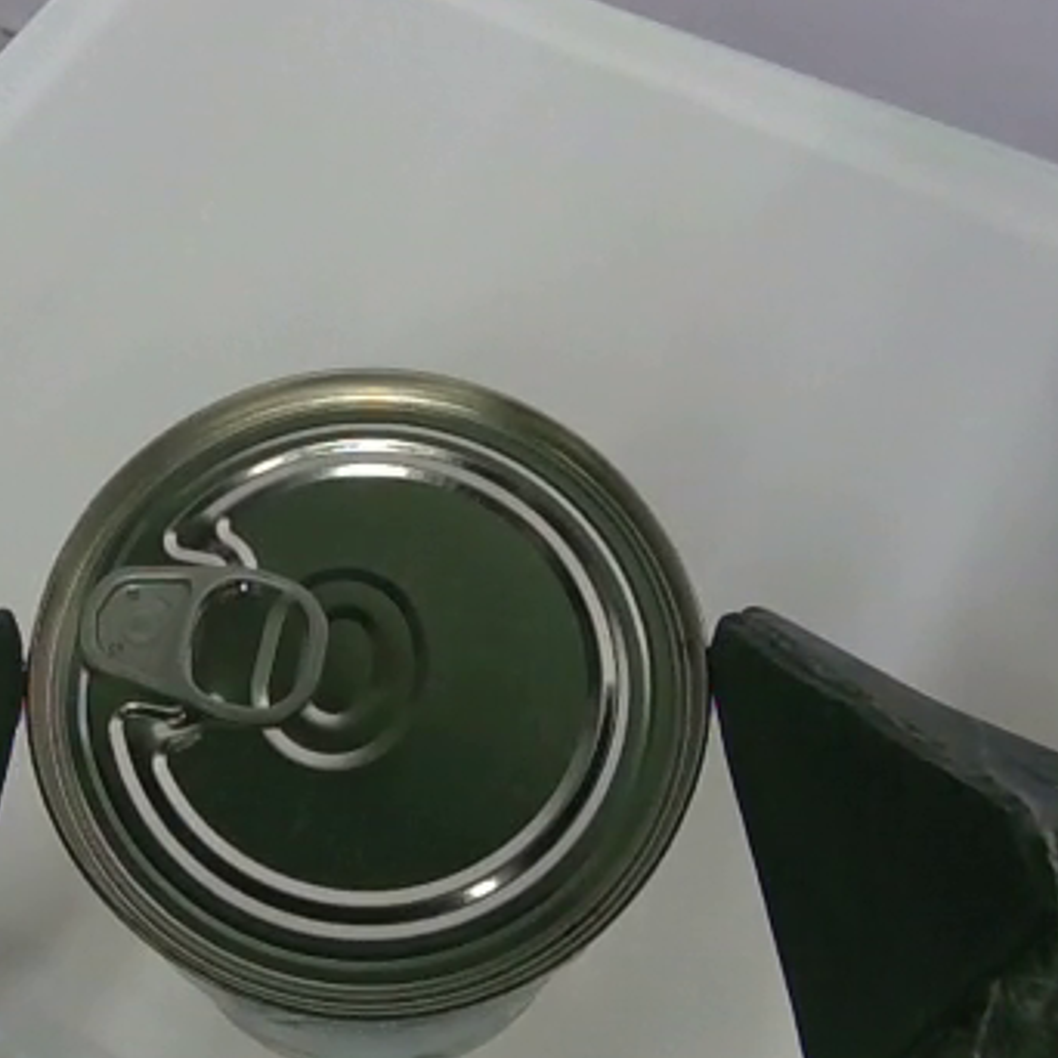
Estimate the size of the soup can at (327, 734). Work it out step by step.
Actual span: about 7.7 cm
Opposite edges: (135, 933), (598, 456)
Span in the image = sqrt((598 - 135)^2 + (933 - 456)^2) = 665 px
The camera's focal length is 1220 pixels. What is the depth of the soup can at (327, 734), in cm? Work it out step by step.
Distance = focal length * actual span / span in the image = 1220 * 7.7 / 665 = 14.1 cm
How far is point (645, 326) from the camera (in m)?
0.298
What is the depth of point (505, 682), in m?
0.142
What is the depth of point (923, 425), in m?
0.283
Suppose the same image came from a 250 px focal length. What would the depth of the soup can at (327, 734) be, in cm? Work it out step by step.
Distance = focal length * actual span / span in the image = 250 * 7.7 / 665 = 2.9 cm
